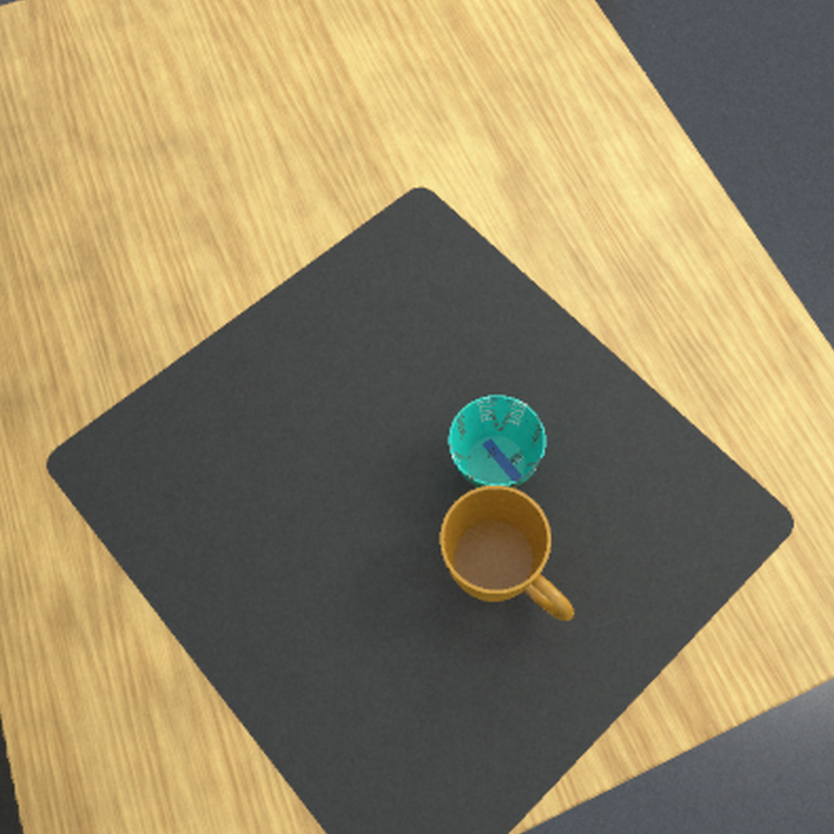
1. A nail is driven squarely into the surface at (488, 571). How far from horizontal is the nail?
90°
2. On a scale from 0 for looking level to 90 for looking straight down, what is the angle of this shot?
66°
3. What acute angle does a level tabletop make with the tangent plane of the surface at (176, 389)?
0°
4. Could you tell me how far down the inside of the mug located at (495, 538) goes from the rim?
6.8 centimetres
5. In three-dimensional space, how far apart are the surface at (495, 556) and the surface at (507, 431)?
10.3 centimetres
